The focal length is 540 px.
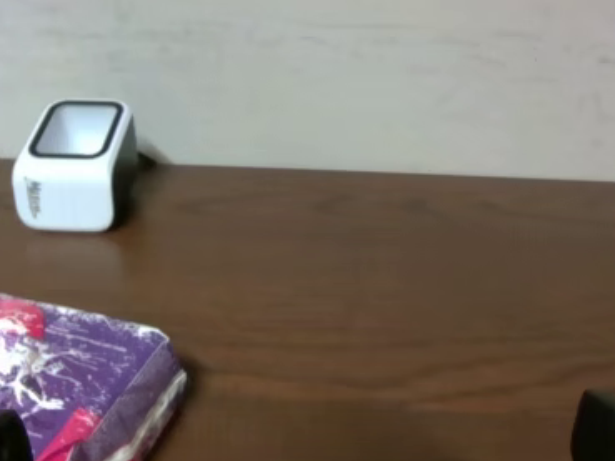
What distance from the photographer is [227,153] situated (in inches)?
24.24

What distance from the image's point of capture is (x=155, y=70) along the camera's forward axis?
0.570 m

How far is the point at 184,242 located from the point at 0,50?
30.7cm

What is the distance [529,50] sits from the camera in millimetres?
552

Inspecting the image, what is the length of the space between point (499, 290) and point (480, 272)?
2.6 cm

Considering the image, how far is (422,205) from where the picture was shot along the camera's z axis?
55.0cm

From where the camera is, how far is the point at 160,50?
560 mm

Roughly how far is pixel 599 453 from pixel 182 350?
29.9cm

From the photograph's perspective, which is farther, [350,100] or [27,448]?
[350,100]

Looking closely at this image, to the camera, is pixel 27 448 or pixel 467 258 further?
pixel 467 258

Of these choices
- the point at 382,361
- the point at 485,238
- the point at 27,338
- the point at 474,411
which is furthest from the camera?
the point at 485,238

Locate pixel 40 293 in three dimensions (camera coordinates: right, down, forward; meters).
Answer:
(-0.203, 0.048, 0.402)

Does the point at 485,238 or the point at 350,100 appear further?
the point at 350,100

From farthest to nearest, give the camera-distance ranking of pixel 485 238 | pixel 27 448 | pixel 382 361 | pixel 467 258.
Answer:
pixel 485 238 → pixel 467 258 → pixel 382 361 → pixel 27 448

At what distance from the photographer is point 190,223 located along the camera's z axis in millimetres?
502

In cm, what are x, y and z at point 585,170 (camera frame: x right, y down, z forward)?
(30.9, -6.6, 61.2)

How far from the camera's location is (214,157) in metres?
0.617

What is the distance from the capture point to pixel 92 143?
1.603ft

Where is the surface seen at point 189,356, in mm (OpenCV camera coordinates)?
(-77, 83, 347)

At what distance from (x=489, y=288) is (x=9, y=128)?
21.24 inches

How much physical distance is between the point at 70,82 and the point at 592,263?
1.778 feet

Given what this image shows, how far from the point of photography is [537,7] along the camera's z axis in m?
0.532

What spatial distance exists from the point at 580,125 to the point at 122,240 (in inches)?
19.04
